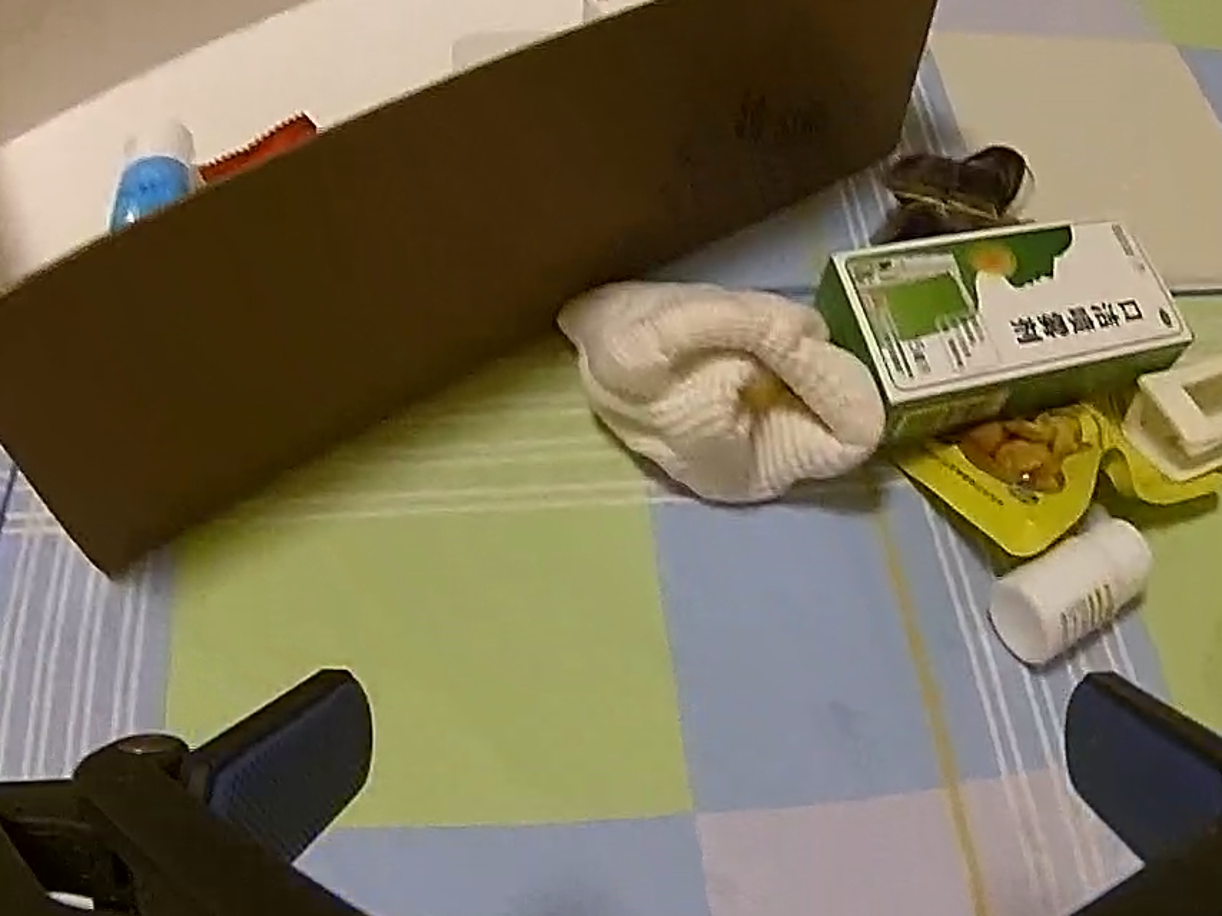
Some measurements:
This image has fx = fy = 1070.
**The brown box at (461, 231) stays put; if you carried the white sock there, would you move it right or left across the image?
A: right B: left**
B

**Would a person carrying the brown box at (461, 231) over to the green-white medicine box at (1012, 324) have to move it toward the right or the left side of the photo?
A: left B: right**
B

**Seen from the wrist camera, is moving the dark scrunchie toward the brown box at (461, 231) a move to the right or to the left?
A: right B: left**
B

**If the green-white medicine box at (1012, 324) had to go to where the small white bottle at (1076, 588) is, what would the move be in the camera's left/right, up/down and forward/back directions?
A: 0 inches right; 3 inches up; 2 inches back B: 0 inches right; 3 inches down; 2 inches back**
B

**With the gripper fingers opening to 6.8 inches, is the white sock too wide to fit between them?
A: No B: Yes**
A

